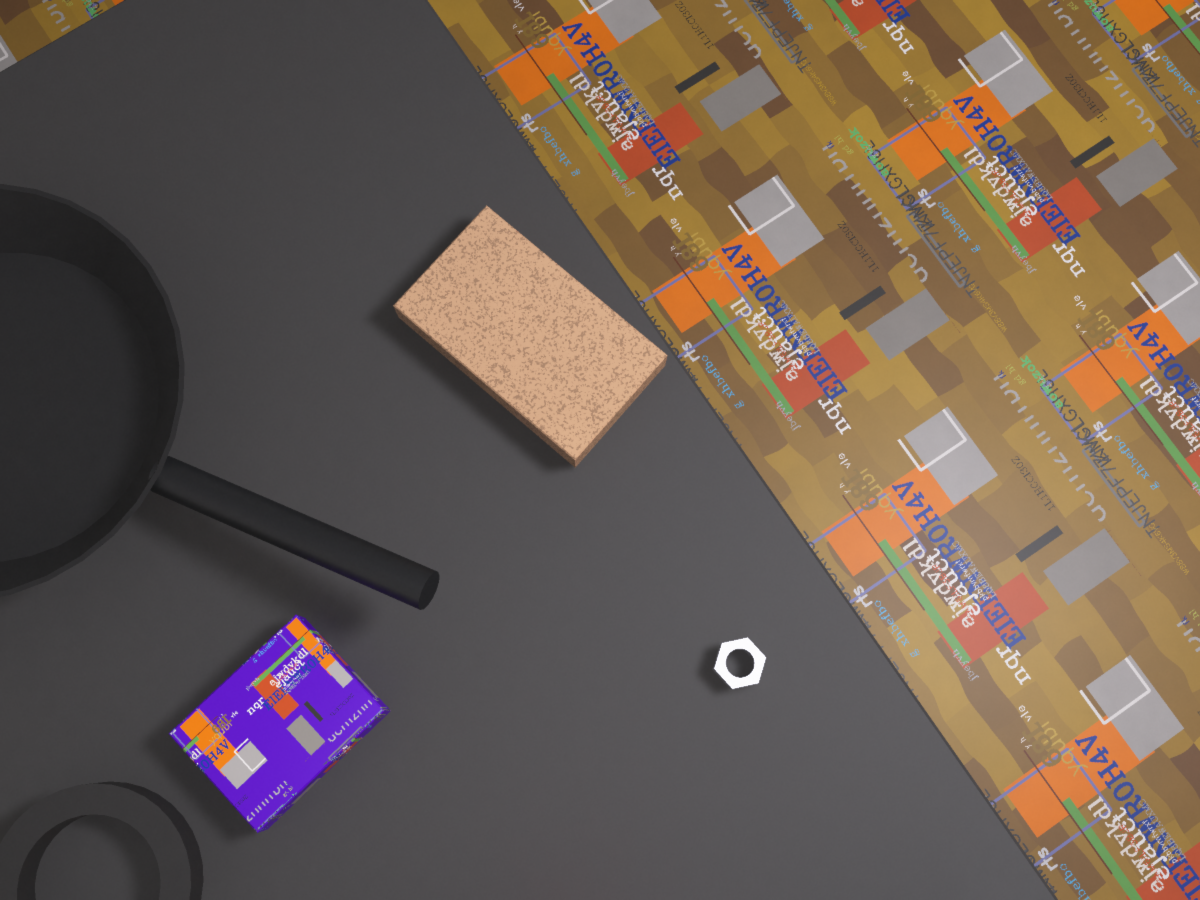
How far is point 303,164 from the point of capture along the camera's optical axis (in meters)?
0.827

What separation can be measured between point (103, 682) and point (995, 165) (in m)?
1.122

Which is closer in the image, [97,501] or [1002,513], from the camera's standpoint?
[97,501]

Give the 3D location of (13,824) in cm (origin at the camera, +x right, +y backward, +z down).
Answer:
(-31.5, -72.6, 20.1)

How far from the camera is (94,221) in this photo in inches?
30.40

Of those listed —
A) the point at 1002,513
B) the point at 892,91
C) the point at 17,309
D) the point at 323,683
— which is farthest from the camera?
the point at 892,91

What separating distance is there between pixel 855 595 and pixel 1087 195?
1.703 ft

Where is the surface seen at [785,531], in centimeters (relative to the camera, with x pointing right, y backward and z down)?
(10.8, -78.5, 4.7)

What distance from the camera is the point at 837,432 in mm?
1440

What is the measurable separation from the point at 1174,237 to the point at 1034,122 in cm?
19.9

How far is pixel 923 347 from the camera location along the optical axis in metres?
1.459

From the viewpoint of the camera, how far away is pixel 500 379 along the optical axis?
2.545 feet

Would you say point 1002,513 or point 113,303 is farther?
point 1002,513

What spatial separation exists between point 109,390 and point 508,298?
0.790 feet

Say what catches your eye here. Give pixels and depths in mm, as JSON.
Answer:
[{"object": "nut", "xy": [753, 655], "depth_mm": 758}]

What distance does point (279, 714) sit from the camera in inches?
29.00

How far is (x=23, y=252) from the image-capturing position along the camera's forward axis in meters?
0.809

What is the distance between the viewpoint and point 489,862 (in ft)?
2.453
